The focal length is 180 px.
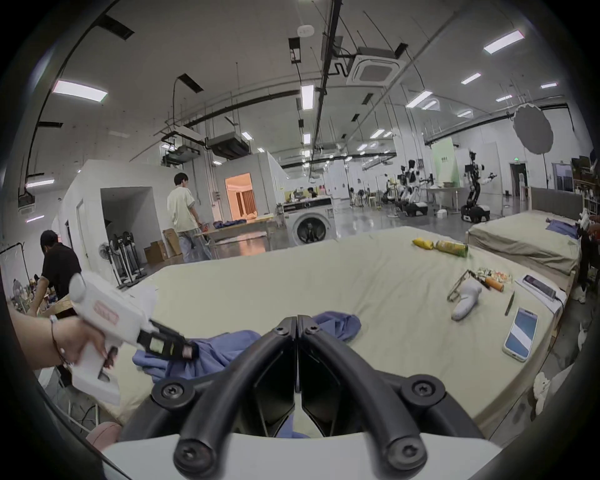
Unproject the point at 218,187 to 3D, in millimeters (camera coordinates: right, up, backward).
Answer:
(-3404, 2196, -6697)

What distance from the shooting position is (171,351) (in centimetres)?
18.9

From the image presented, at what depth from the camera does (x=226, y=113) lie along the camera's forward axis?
232.92 inches

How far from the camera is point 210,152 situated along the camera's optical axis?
607.7 cm

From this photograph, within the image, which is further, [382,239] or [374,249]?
[382,239]

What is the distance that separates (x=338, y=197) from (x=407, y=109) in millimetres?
5187

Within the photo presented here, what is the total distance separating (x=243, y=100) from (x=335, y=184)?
5427mm

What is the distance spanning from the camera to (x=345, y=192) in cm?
798.9

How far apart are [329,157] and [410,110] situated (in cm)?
442.4

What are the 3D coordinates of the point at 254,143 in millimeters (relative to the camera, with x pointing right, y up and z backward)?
(-2484, 5262, -8585)

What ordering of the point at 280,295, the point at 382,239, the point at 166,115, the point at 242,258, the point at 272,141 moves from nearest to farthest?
the point at 280,295 → the point at 382,239 → the point at 242,258 → the point at 166,115 → the point at 272,141

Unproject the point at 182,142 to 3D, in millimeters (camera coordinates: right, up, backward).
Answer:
(-4409, 3671, -5063)

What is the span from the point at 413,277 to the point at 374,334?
0.29m

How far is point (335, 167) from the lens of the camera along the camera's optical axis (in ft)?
25.84

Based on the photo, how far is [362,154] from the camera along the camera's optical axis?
24.790ft

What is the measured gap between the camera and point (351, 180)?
7.90 m

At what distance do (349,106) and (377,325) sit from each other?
9756 millimetres

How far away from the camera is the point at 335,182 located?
7.92 m

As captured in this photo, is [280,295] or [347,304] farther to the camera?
[280,295]

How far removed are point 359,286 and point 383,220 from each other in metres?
4.67

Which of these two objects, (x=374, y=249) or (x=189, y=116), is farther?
(x=189, y=116)

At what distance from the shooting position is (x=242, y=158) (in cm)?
649.9

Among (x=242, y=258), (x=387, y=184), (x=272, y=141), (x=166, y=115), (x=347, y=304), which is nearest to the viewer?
(x=347, y=304)
